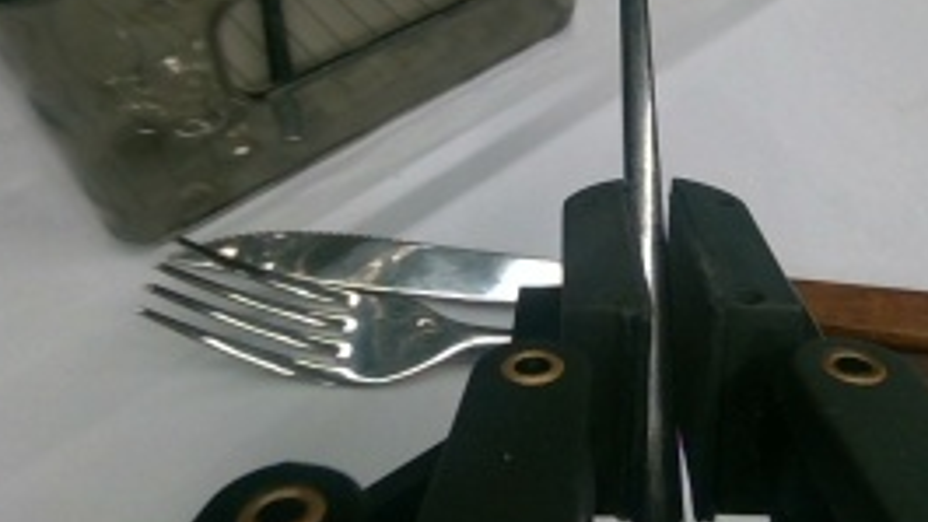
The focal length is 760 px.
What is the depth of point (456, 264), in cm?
19.2
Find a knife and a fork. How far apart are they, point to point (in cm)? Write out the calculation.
Knife: at (908, 320), depth: about 18.9 cm
Fork: at (316, 334), depth: about 17.7 cm
Difference in the image plane: about 14.3 cm
Depth difference = 18.9 - 17.7 = 1.2 cm
Total distance = sqrt(difference in the image plane^2 + depth difference^2) = sqrt(14.3^2 + 1.2^2) = 14.4 cm
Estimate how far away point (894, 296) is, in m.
0.193
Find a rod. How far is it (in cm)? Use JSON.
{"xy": [663, 481], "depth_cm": 8.1}
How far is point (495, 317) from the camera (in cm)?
18.6
